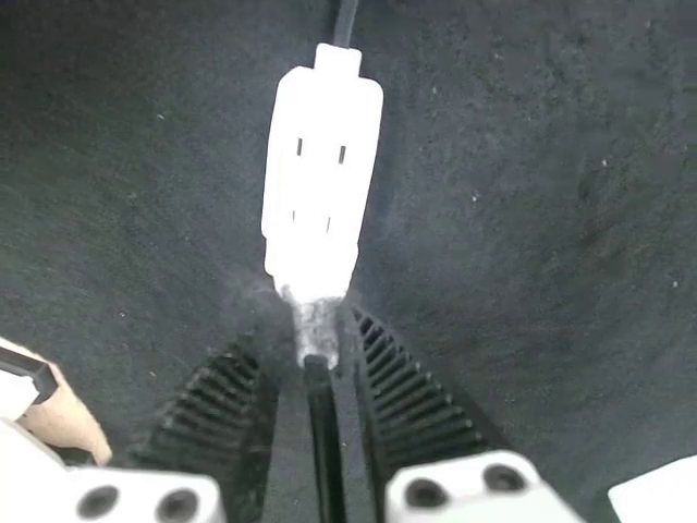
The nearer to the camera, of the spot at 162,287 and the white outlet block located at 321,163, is the white outlet block located at 321,163.
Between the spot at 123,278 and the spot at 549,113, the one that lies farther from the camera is the spot at 123,278.
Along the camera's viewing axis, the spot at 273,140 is 6 inches out.
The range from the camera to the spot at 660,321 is 7 inches.
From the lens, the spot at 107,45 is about 6 inches away.
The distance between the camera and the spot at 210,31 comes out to 6 inches.
